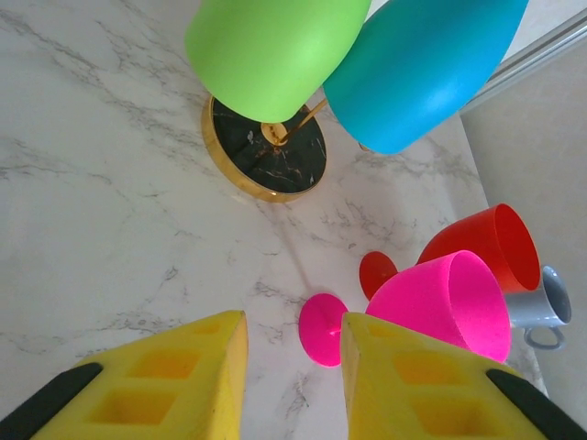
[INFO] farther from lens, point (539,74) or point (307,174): point (539,74)
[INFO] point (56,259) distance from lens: 256 millimeters
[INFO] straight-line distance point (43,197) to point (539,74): 865 millimeters
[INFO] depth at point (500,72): 758 millimeters
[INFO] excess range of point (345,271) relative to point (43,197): 157 millimeters
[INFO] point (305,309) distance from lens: 369 millimeters
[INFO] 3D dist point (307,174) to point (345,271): 122 millimeters
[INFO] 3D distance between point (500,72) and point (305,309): 706 millimeters
